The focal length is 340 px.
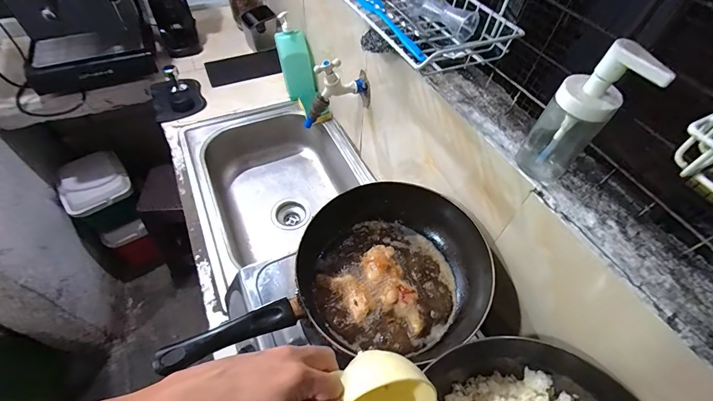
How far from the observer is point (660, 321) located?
1.074ft

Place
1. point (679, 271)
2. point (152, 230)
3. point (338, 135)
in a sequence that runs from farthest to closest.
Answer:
point (152, 230)
point (338, 135)
point (679, 271)

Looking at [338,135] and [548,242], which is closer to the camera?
[548,242]

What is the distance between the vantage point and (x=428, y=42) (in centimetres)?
49.1

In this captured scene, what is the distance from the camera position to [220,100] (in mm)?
1063

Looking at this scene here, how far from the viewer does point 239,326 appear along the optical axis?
42.1cm

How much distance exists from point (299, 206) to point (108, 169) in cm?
82.4

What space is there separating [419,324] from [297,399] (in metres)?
0.283

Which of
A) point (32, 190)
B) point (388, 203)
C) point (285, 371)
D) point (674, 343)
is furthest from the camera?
point (32, 190)

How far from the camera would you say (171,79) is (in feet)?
3.606

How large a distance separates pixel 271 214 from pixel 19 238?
2.314 ft

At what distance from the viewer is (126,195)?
1.239 metres

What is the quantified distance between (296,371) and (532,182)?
351 millimetres

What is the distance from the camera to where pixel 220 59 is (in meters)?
1.217

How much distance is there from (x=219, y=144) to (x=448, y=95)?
2.288 ft

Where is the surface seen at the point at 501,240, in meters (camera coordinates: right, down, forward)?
(0.214, 0.060, 0.498)

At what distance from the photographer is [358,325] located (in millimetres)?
498

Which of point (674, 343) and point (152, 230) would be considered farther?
point (152, 230)

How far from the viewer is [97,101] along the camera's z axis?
1.120 meters

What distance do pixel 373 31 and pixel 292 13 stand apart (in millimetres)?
468

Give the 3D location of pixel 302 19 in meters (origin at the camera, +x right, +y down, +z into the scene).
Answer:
(-0.153, -0.513, 0.952)

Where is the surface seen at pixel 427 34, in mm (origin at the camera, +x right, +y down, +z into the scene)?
(106, -247, 502)

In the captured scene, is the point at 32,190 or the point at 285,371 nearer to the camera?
the point at 285,371
